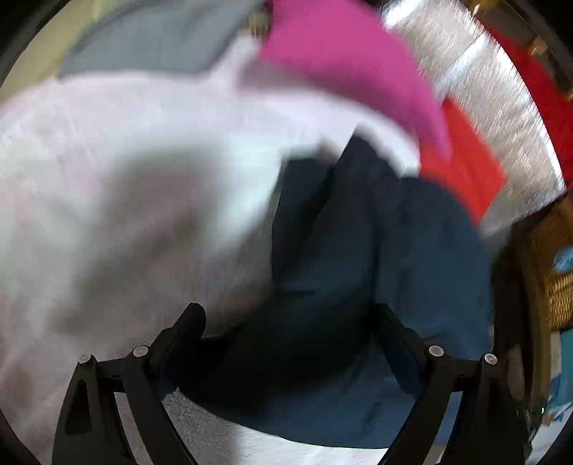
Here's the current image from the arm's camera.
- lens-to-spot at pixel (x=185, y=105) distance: 0.18 m.
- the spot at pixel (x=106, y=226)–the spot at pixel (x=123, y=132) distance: 0.09 m.
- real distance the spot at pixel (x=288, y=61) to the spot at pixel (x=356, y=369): 0.28 m.
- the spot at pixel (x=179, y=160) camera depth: 0.14 m.
